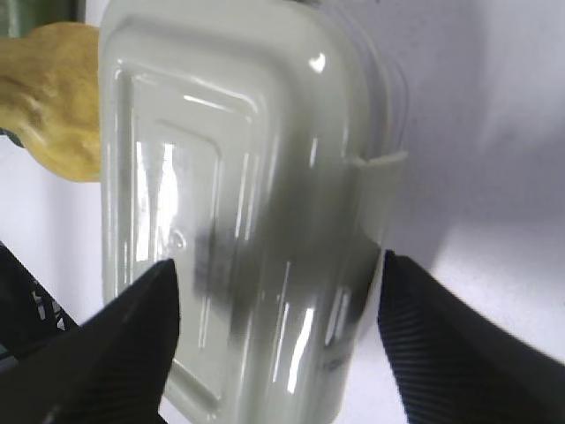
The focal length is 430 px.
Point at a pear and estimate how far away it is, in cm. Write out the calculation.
Position in the image: (53, 98)
Opposite edges: (50, 24), (50, 170)
Apparent size = 170 − 24 = 146 px
True size ≈ 6.7 cm
Depth = focal length × true size / apparent size = 430 × 6.7 / 146 = 19.7 cm
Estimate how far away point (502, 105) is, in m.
0.123
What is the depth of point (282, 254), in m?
0.095
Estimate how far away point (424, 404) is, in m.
0.092
